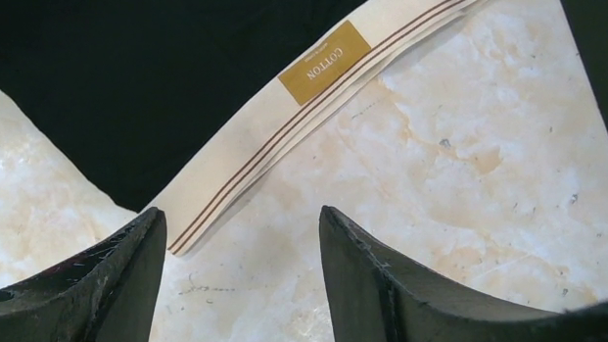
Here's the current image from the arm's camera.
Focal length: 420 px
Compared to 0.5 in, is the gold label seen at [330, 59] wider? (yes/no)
yes
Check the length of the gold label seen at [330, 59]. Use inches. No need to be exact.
2 in
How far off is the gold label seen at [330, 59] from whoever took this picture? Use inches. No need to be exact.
10 in
